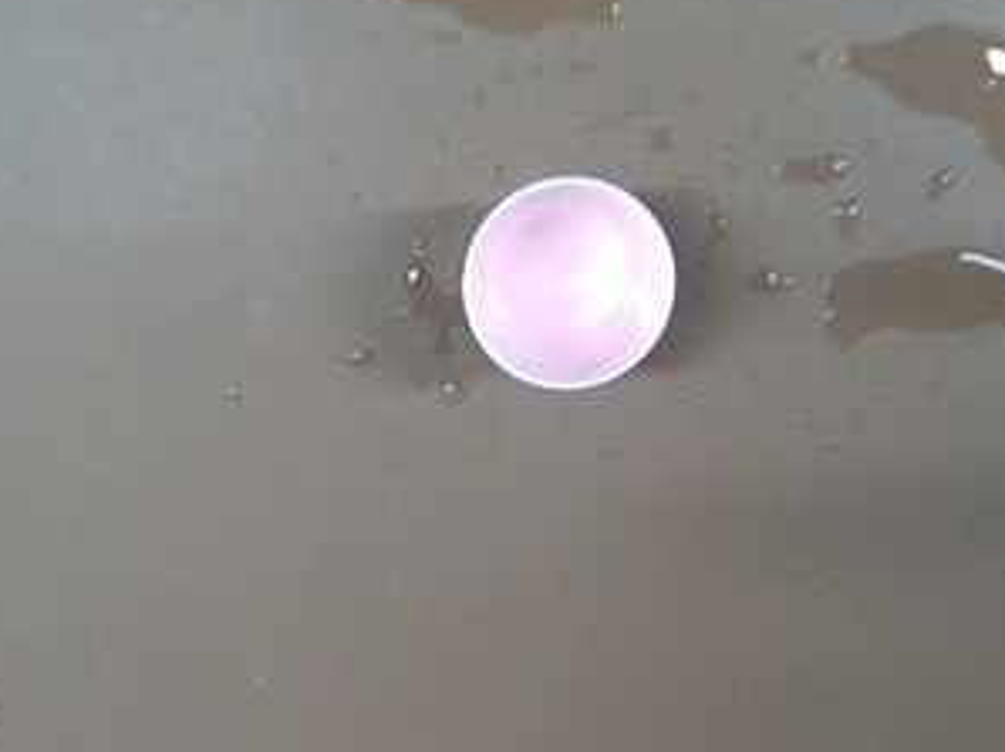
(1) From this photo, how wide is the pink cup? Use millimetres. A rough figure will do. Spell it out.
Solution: Eighty millimetres
